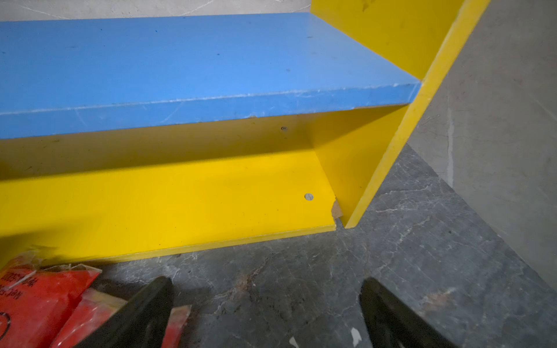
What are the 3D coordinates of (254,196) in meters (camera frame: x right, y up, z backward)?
(-0.014, -0.024, -0.221)

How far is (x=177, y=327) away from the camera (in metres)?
0.132

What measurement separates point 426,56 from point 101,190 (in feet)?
1.023

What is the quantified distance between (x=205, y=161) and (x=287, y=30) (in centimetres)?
16.7

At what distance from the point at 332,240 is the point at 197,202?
14.9cm

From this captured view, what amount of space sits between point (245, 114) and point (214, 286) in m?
0.144

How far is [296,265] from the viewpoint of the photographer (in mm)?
182

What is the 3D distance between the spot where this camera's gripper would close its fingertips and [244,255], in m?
0.099

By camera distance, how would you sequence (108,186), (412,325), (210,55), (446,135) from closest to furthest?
1. (412,325)
2. (210,55)
3. (108,186)
4. (446,135)

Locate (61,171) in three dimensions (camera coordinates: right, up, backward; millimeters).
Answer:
(-258, 3, -245)

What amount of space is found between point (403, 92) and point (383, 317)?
0.340 ft

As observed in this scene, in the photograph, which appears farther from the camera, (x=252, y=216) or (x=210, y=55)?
(x=252, y=216)

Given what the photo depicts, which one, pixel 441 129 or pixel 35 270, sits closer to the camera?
pixel 35 270

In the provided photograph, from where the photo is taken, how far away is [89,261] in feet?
0.584

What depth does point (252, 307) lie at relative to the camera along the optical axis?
0.527 ft

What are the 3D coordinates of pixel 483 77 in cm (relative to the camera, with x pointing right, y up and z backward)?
(27.7, 11.5, -24.9)

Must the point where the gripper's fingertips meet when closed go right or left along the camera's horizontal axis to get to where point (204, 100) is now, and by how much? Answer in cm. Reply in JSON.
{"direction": "left", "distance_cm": 3.0}

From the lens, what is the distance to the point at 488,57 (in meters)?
0.242

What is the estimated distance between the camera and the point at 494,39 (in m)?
0.235

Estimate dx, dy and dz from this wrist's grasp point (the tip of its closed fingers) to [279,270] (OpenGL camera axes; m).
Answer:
(0.012, -0.033, -0.085)

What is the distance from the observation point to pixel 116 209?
211 millimetres

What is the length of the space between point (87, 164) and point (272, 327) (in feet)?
0.939

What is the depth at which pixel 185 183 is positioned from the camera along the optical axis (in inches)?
9.20

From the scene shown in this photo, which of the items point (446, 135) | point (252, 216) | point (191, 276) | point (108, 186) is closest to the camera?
point (191, 276)

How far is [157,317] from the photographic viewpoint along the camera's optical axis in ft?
0.264

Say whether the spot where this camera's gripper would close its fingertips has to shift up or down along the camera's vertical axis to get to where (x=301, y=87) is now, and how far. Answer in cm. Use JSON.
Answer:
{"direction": "up", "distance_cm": 9.4}

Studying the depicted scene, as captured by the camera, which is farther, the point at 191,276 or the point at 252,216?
the point at 252,216
